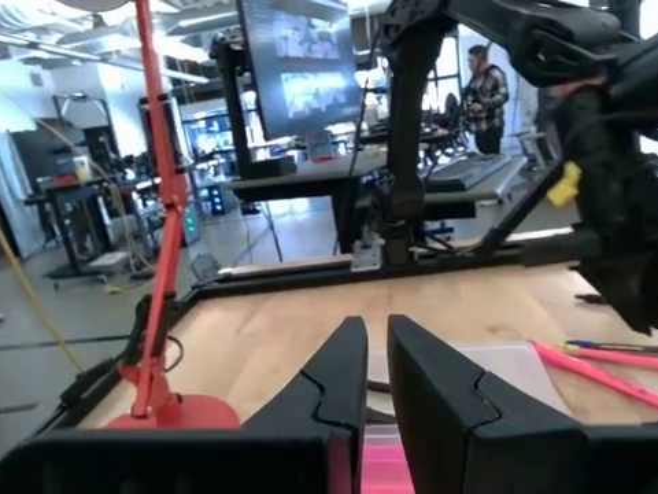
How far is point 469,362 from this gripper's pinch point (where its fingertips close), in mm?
34

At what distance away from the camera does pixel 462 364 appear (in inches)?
3.05

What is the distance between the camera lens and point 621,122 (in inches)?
13.18

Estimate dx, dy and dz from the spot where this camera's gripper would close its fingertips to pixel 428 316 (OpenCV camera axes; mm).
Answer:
(127, 76, 504)

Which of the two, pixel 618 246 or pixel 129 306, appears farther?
pixel 129 306

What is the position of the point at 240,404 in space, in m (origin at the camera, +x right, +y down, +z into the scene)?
(-0.096, 0.170, 0.480)

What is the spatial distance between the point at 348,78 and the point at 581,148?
1.507 meters

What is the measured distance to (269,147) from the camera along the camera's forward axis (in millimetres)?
1400

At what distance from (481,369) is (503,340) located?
479mm

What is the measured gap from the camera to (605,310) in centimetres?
54.3

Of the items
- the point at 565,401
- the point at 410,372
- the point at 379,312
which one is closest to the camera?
the point at 410,372

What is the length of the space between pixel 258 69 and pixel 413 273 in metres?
0.763

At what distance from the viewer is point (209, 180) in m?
4.941

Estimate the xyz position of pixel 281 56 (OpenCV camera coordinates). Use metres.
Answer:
(-0.139, -0.557, 1.304)

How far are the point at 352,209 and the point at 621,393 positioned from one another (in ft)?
2.849

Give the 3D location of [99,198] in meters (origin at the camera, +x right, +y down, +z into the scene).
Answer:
(-2.407, -0.510, 4.648)

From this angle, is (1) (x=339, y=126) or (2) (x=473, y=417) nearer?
(2) (x=473, y=417)

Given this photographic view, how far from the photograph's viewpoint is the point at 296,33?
1.381 m

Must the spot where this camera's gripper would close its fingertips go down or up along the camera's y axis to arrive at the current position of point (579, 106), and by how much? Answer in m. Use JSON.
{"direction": "up", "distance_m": 0.135}

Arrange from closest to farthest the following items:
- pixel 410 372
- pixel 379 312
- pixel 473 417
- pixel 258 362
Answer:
pixel 473 417, pixel 410 372, pixel 258 362, pixel 379 312

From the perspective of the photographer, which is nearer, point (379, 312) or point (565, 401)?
point (565, 401)

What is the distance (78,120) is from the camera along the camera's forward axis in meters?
4.872

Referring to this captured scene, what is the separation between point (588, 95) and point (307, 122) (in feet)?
3.835

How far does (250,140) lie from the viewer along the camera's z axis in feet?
4.569

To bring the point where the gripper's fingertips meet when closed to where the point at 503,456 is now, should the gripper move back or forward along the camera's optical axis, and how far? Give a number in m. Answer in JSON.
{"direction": "back", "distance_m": 0.060}

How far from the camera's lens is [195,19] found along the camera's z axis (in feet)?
15.745

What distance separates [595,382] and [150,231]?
5.065 metres
